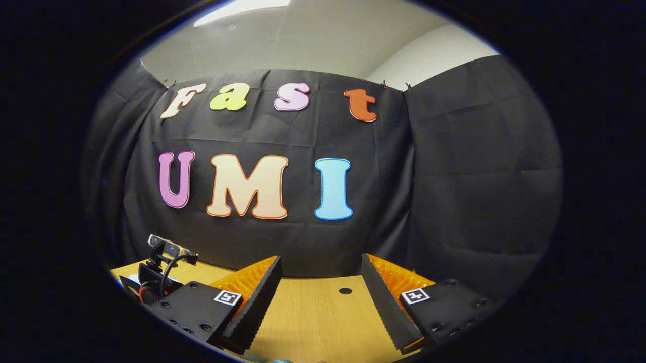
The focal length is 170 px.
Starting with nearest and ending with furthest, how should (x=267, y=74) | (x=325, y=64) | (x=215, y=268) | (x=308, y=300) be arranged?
(x=308, y=300) < (x=215, y=268) < (x=267, y=74) < (x=325, y=64)

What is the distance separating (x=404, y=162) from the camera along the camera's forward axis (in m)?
0.850

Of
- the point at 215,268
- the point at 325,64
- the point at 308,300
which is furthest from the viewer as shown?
the point at 325,64

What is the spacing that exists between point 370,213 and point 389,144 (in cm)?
43.7

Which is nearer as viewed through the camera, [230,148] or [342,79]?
[230,148]

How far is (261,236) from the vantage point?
651 millimetres

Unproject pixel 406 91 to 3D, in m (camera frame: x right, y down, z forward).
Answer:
(0.632, -0.820, 0.916)

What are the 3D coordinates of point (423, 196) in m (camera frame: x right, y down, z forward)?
(0.543, 0.064, 0.766)

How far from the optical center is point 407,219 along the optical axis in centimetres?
82.5

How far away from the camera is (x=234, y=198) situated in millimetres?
641

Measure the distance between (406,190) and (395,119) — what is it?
0.513 m

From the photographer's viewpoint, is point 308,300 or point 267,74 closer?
point 308,300

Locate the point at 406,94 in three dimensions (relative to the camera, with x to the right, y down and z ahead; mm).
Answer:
(625, -786, 920)

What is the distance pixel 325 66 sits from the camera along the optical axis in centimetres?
190.8

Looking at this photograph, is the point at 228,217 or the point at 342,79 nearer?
the point at 228,217

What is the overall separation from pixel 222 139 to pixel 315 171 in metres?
0.508

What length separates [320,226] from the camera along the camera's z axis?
2.327 feet

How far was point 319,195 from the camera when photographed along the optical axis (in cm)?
73.1

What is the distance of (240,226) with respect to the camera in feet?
2.083

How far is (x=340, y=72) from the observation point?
2053mm

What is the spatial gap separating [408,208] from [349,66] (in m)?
2.512

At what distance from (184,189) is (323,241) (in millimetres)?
731

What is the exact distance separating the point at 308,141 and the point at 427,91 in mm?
904
